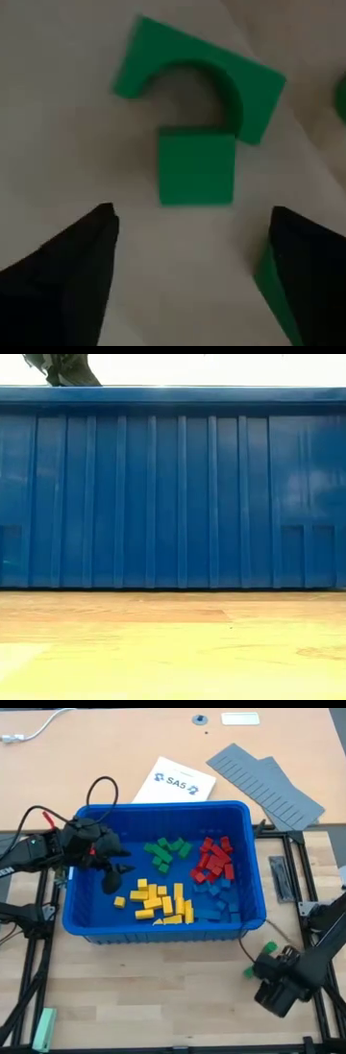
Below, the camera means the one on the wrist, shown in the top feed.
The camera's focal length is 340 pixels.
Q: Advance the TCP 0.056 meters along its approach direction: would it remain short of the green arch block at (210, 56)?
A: No.
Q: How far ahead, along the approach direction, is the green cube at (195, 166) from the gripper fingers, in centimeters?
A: ~2.5 centimeters.
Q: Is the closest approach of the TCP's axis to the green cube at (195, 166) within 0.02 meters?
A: Yes.
